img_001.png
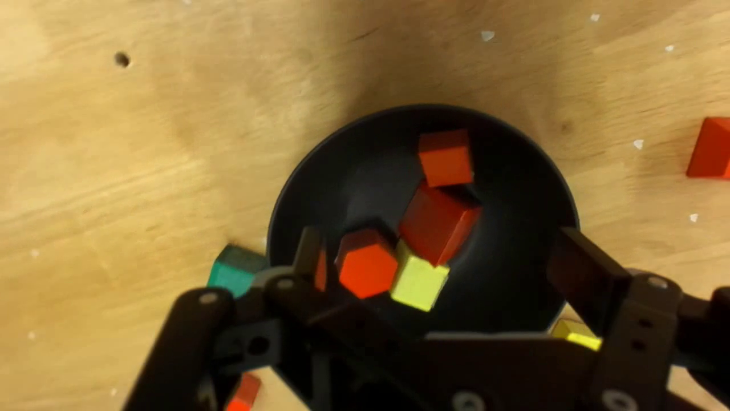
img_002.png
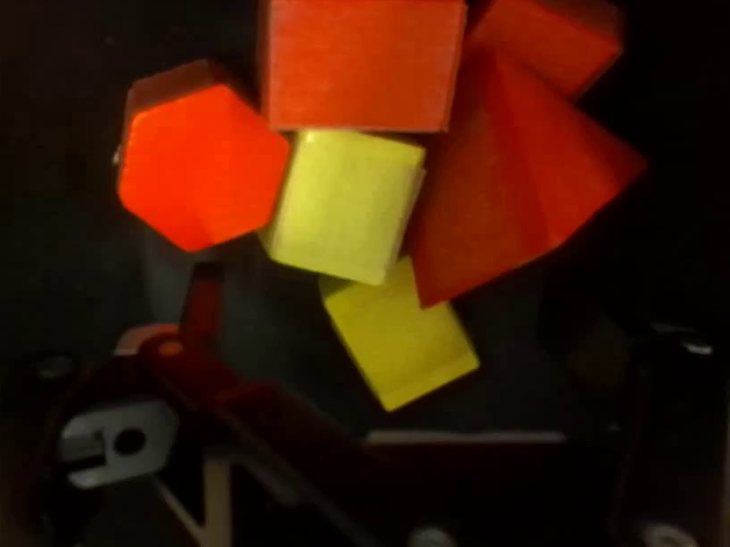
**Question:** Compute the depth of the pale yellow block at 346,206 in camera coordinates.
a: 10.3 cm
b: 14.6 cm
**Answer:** b

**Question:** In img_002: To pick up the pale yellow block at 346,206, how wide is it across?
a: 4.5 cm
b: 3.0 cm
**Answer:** b

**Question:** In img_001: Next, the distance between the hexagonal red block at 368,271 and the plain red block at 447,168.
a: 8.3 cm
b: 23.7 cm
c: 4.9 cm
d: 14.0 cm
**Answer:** a

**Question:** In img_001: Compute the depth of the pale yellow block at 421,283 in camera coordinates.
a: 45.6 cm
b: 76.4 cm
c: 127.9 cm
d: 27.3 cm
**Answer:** d

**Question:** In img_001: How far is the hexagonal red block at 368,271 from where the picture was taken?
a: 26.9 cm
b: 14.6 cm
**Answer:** a

